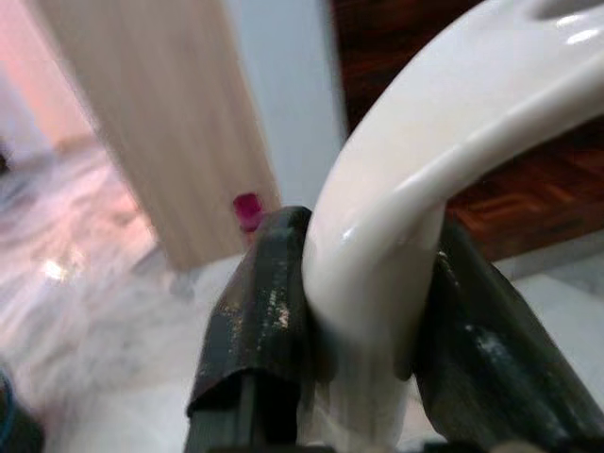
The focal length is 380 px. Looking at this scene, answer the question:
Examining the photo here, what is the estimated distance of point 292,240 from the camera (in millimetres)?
70

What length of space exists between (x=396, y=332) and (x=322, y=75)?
63.2cm

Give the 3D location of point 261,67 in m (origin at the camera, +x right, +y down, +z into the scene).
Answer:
(-0.063, -0.247, 0.617)

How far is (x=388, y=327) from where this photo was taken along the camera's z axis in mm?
61

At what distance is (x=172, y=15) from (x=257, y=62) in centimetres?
42.5

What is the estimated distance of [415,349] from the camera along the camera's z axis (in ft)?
0.226

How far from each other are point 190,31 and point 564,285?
1088 mm

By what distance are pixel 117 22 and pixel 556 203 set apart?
3.642 ft

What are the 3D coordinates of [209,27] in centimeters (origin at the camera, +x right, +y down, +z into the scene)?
(-21.9, -46.0, 91.2)

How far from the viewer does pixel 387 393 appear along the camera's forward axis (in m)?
0.072

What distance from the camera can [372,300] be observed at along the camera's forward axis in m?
0.057

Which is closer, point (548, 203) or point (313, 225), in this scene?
point (313, 225)

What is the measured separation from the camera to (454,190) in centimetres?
6.1

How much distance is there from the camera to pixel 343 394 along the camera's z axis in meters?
0.069

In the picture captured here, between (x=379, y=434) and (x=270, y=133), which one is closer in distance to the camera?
(x=379, y=434)

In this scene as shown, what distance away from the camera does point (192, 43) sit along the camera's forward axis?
923 mm

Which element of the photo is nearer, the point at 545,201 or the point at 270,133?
the point at 270,133

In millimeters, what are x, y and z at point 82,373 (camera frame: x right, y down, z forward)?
(-595, 415, 1042)

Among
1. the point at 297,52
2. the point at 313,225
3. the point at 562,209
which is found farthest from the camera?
the point at 562,209

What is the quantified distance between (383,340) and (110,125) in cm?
110.1

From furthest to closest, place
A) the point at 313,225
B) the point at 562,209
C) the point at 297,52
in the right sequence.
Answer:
the point at 562,209 > the point at 297,52 > the point at 313,225

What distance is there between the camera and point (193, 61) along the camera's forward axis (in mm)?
943
